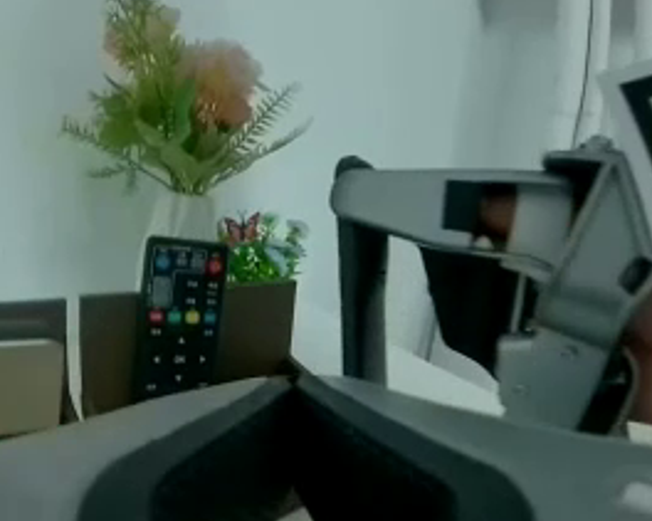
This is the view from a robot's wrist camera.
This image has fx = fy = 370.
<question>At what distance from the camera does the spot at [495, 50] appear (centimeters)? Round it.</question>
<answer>Roughly 101 centimeters</answer>
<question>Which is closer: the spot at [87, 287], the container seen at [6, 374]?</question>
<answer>The container seen at [6, 374]</answer>
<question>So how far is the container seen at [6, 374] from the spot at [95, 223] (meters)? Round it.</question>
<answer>Roughly 0.30 meters</answer>
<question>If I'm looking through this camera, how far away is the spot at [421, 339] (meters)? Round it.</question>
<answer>Roughly 1.28 meters</answer>
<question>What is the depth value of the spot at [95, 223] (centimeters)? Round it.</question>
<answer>Roughly 37 centimeters</answer>
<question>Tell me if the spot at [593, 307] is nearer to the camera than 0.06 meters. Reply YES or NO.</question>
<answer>NO</answer>
